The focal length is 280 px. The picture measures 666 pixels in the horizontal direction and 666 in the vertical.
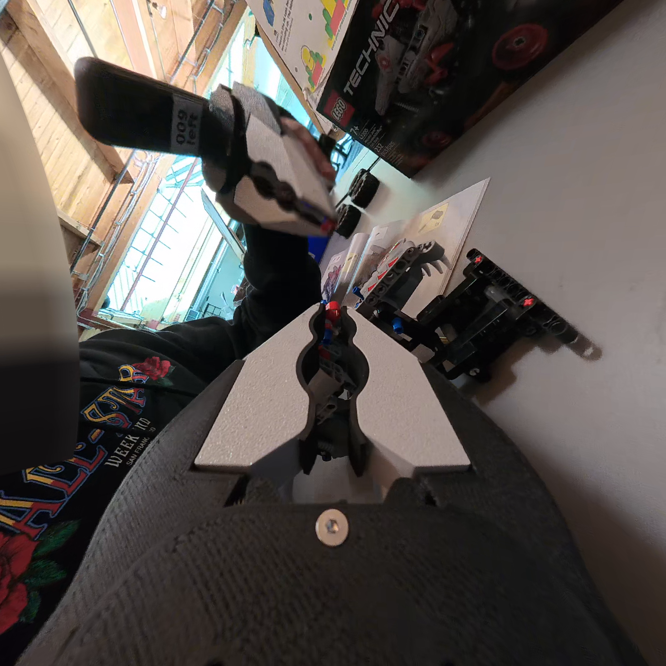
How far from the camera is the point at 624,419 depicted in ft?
0.32

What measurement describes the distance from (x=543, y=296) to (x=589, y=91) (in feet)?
0.44

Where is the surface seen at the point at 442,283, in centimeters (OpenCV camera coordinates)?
(8.5, -3.8, 21.9)

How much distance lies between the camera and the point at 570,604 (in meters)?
0.04

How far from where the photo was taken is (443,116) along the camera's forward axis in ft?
0.90

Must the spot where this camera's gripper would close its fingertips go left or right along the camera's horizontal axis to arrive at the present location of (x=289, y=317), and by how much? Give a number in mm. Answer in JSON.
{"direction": "left", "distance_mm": 59}

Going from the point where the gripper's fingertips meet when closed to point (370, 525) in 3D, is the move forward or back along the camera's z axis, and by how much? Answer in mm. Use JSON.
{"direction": "back", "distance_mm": 103}

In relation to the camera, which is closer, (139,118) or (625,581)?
(625,581)

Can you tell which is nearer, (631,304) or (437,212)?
(631,304)

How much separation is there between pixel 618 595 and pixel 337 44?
56.2 centimetres

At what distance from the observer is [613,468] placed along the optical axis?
95 millimetres

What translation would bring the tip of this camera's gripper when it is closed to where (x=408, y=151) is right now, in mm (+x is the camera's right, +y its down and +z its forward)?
(88, -198, 173)

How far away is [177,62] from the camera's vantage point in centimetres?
489.1

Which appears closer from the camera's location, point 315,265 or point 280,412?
point 280,412

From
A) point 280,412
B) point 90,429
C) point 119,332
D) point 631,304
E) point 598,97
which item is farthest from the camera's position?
point 119,332

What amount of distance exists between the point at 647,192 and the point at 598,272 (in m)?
0.04

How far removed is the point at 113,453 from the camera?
0.835ft

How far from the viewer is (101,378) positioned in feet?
0.96

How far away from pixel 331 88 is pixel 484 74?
0.14 meters

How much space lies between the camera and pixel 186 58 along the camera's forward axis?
4846 mm

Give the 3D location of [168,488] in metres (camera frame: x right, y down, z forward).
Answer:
(-0.035, 0.033, 0.059)

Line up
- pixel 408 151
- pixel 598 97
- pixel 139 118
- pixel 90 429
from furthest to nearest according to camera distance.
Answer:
1. pixel 408 151
2. pixel 90 429
3. pixel 139 118
4. pixel 598 97

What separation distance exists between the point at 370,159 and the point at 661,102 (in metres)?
0.57

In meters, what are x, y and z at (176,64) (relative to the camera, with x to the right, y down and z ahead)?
(-2.749, -4.709, 4.905)

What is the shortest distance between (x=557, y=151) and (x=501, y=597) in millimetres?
225

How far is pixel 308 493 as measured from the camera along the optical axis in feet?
0.91

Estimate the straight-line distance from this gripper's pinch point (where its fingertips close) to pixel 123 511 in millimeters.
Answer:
117
